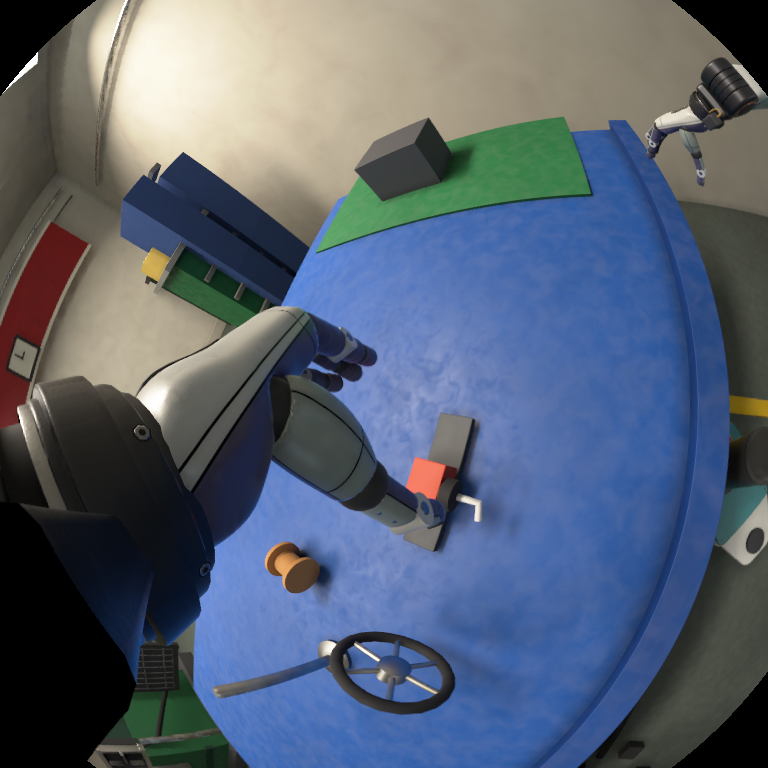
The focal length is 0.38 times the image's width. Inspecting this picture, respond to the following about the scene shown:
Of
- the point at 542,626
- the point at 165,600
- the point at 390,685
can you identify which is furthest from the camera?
the point at 542,626

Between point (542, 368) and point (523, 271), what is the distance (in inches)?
9.55

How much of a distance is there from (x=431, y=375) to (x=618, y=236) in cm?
55.9

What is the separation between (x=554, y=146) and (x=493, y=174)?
26.2cm

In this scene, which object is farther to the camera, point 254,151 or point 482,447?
point 254,151

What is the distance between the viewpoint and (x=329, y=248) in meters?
1.14

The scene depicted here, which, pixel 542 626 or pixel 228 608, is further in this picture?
pixel 228 608

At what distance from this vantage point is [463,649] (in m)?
0.35

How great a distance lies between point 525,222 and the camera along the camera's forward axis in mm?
604

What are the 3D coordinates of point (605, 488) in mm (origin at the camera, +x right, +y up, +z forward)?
(352, -166, 344)

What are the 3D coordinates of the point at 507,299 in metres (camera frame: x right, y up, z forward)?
(0.268, 0.183, 0.570)

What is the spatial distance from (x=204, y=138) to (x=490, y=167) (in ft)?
8.32

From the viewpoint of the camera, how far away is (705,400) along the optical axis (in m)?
0.24

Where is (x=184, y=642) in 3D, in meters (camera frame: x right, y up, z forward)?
(-3.010, -3.900, 2.331)

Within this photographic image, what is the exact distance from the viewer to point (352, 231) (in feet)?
3.49

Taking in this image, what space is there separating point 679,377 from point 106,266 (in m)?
5.46

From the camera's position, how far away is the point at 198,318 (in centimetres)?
401.7

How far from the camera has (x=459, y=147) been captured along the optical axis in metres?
0.89

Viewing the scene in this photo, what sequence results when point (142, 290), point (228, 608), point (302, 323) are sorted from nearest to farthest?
1. point (302, 323)
2. point (228, 608)
3. point (142, 290)

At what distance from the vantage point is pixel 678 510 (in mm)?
248

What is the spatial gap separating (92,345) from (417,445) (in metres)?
4.84

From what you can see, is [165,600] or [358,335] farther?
[358,335]

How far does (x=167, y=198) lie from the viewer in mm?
1244
